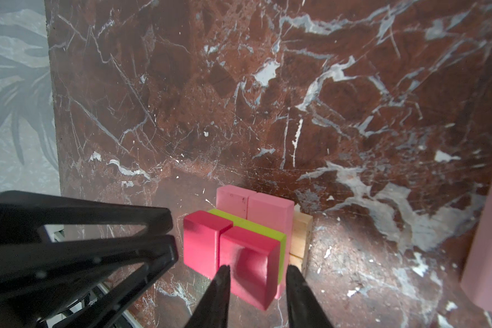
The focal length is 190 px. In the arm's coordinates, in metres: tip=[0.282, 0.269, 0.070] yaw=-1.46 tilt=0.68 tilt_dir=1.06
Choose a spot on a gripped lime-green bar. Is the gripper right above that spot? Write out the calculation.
Gripped lime-green bar: pixel (245, 224)
Where the gripper would land: (253, 274)
Error right in the picture ≈ -0.021 m
Error up in the picture ≈ 0.013 m
Picture right, in the arm's axes = (cos(yaw), sin(yaw)) = (cos(-1.46), sin(-1.46)) = (0.111, -0.994)
Picture up, in the arm's axes = (-sin(yaw), cos(yaw)) = (0.994, 0.111)
Move = error right × picture right + error up × picture up = -0.021 × (0.111, -0.994) + 0.013 × (0.994, 0.111) = (0.011, 0.022) m
Target = tip + move = (0.282, 0.269) + (0.011, 0.022) = (0.293, 0.291) m
Distance to move = √(0.011² + 0.022²) = 0.025 m
Lined up (within 0.02 m)? 0.025 ≥ 0.02, so no
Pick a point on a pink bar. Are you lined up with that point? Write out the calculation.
Pink bar: pixel (232, 196)
Where the gripper would land: (253, 274)
Error right in the picture ≈ -0.037 m
Error up in the picture ≈ 0.027 m
Picture right, in the arm's axes = (cos(yaw), sin(yaw)) = (cos(-1.46), sin(-1.46)) = (0.111, -0.994)
Picture up, in the arm's axes = (-sin(yaw), cos(yaw)) = (0.994, 0.111)
Move = error right × picture right + error up × picture up = -0.037 × (0.111, -0.994) + 0.027 × (0.994, 0.111) = (0.023, 0.040) m
Target = tip + move = (0.282, 0.269) + (0.023, 0.040) = (0.305, 0.309) m
Distance to move = √(0.023² + 0.040²) = 0.046 m
Lined up (within 0.02 m)? 0.046 ≥ 0.02, so no
